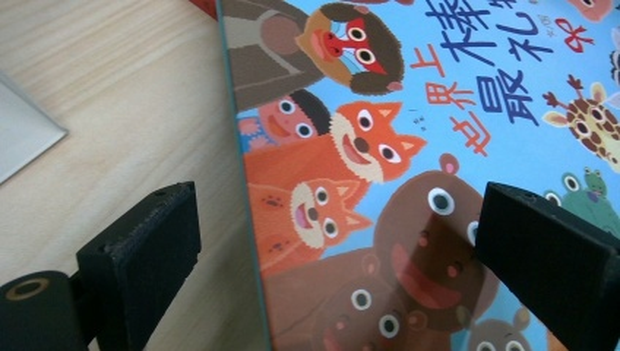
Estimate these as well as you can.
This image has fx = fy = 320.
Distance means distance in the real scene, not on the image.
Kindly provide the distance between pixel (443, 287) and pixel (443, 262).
0.007 m or so.

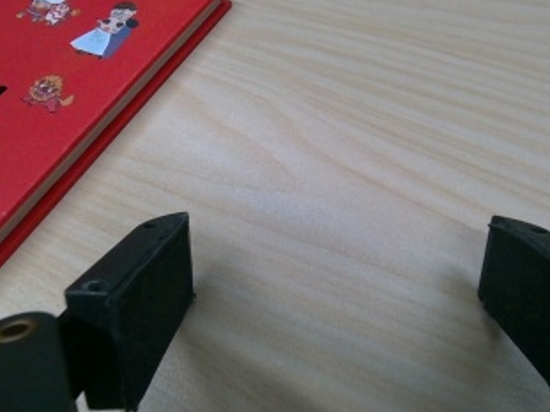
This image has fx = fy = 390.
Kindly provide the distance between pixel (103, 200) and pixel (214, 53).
0.071 m or so.

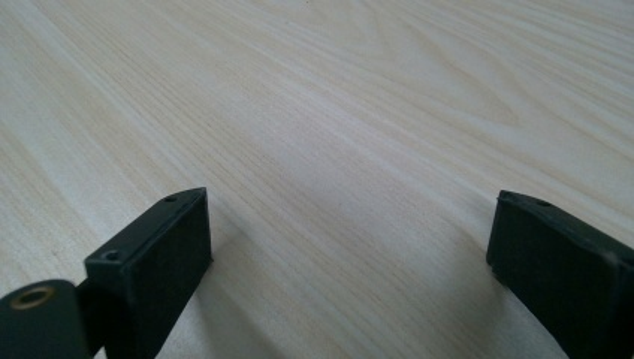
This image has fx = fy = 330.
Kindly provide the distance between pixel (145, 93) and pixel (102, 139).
0.025 m or so.

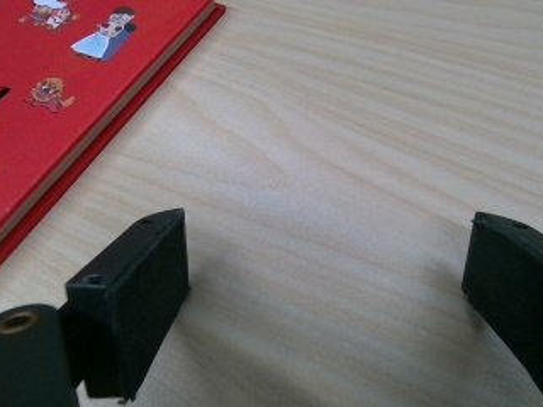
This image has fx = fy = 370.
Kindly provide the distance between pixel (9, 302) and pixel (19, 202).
0.028 m or so.

